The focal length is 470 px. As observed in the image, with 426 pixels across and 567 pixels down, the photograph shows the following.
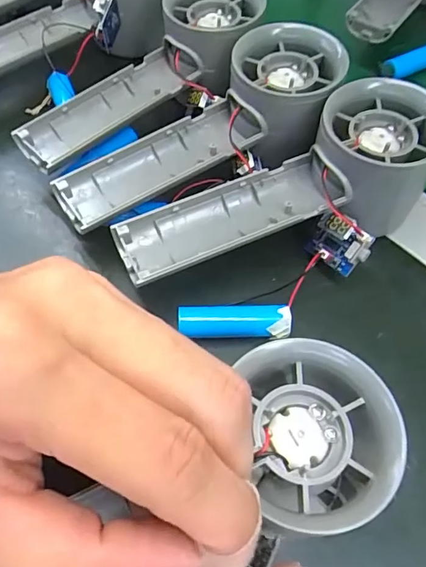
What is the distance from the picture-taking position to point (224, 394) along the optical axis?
10.9 cm

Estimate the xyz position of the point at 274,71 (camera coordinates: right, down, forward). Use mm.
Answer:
(32, -112, 250)

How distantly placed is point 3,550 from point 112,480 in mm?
36

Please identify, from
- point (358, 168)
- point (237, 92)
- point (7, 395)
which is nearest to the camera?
point (7, 395)

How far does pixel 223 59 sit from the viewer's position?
0.262 meters

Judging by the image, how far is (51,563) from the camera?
4.12 inches

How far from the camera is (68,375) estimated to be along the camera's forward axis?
0.302 feet

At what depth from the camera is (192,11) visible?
0.889 feet

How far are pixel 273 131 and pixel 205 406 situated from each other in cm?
17.8

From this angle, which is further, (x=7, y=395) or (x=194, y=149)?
(x=194, y=149)

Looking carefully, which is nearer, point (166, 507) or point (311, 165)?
point (166, 507)

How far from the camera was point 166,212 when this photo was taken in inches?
8.69

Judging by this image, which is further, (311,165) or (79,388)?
(311,165)

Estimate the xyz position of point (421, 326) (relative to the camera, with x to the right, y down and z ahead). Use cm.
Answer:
(9.8, 2.0, 22.5)

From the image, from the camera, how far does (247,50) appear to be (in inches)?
9.88

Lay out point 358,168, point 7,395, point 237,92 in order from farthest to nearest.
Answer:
1. point 237,92
2. point 358,168
3. point 7,395

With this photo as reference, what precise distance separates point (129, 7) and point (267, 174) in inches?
6.02

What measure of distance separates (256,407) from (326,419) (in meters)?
0.024

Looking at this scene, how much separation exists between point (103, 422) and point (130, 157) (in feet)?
0.577

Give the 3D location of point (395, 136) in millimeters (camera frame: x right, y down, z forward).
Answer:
(87, -70, 228)

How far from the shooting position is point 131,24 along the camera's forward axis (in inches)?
11.83

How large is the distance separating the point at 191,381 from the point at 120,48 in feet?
0.925

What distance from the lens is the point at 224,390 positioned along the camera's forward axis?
109 mm
